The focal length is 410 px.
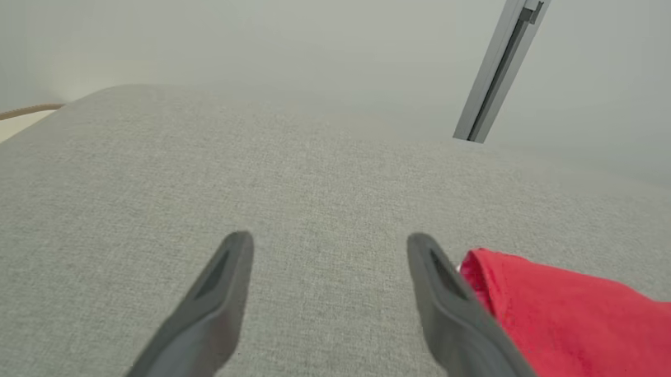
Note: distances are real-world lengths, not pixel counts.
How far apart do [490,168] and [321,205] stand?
20.2 cm

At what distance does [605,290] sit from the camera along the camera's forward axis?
214 millimetres

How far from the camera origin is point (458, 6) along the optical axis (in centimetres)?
66.5

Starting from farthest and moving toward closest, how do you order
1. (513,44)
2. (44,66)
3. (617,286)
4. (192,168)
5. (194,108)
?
(44,66), (513,44), (194,108), (192,168), (617,286)

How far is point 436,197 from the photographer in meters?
0.334

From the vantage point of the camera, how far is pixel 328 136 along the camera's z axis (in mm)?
405

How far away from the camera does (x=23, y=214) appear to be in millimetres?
252

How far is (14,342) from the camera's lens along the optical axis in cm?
18.0

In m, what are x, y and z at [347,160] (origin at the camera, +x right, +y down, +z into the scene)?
(0.011, -0.025, 0.368)

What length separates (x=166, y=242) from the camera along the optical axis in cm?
24.5

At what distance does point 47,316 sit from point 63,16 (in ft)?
2.470

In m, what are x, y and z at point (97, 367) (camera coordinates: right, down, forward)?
(-0.108, 0.081, 0.176)

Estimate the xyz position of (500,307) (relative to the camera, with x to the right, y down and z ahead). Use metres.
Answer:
(0.081, 0.058, 0.192)

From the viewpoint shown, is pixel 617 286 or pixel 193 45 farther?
pixel 193 45

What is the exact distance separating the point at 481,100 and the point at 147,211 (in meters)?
0.650

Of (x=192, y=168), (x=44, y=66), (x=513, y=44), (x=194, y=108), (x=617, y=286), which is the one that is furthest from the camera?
(x=44, y=66)

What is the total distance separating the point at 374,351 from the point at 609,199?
1.069 feet

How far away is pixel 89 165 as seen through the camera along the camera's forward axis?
30.6 centimetres

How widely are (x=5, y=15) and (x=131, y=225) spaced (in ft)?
2.560

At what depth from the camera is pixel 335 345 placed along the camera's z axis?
0.666ft

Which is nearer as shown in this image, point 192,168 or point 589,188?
point 192,168

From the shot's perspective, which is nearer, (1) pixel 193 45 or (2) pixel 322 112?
(2) pixel 322 112

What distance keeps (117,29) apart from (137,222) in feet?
2.088
